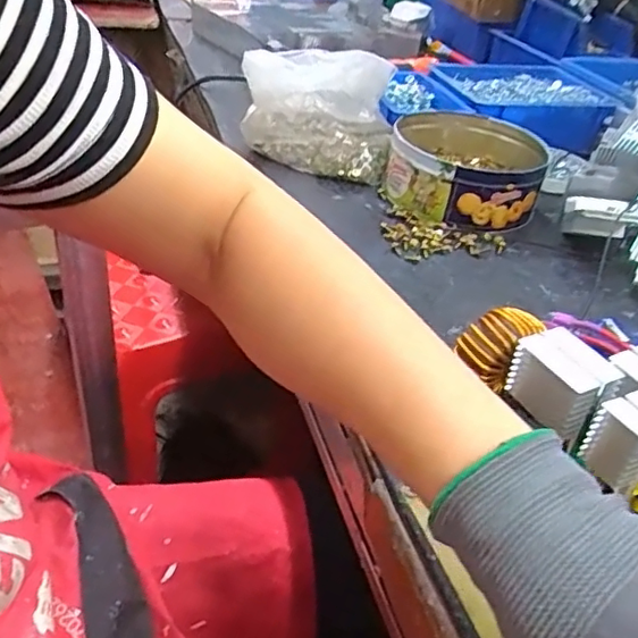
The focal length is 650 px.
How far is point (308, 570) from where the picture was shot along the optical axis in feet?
1.600

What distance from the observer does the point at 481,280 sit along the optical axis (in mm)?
535

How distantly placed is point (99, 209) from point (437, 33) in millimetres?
982

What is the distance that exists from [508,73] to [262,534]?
0.655 meters

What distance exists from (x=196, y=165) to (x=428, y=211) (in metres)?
0.314

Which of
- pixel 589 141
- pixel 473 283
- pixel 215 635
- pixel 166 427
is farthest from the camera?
pixel 166 427

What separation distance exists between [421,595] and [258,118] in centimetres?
50.7

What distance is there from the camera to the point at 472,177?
564 mm

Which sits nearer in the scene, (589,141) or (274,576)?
(274,576)

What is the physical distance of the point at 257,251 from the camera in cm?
31.5

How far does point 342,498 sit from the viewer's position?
0.435 meters

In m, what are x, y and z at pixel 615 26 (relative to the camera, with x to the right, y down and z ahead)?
(0.421, -0.415, 0.928)

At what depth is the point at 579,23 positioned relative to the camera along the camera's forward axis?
3.046 feet

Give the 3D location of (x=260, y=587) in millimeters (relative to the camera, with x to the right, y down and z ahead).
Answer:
(-42, 193, 471)

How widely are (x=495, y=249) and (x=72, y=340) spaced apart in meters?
0.402

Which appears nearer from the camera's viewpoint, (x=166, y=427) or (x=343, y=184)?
(x=343, y=184)

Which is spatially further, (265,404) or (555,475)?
(265,404)

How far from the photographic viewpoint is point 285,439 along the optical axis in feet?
3.244

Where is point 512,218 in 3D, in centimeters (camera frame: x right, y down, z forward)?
(17.8, -9.2, 60.1)

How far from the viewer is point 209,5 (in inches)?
41.26

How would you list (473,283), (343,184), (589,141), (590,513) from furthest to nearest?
1. (589,141)
2. (343,184)
3. (473,283)
4. (590,513)

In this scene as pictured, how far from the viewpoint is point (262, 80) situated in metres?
0.607

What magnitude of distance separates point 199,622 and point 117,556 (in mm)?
80
